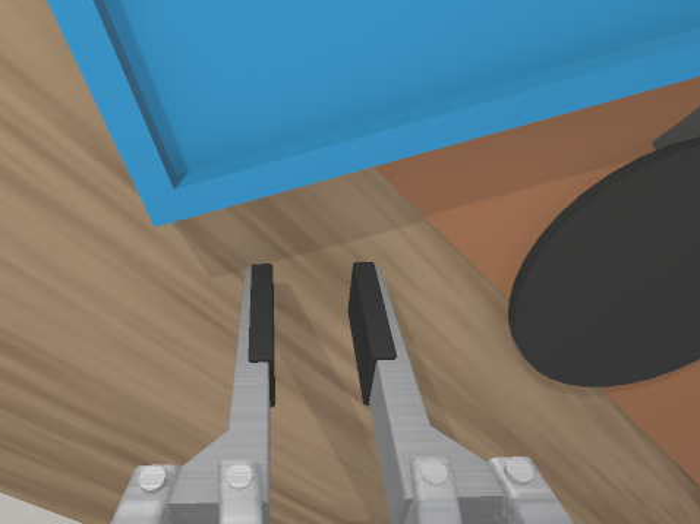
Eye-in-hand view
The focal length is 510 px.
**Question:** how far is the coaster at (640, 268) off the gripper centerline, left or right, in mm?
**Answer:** right: 96 mm

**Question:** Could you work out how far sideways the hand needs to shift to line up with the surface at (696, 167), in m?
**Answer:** right: 0.098 m

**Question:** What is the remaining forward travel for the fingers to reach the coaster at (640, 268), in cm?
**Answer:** around 0.7 cm

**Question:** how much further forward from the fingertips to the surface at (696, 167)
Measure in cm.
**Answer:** around 1.1 cm

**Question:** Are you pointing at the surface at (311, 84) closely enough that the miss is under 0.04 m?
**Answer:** no

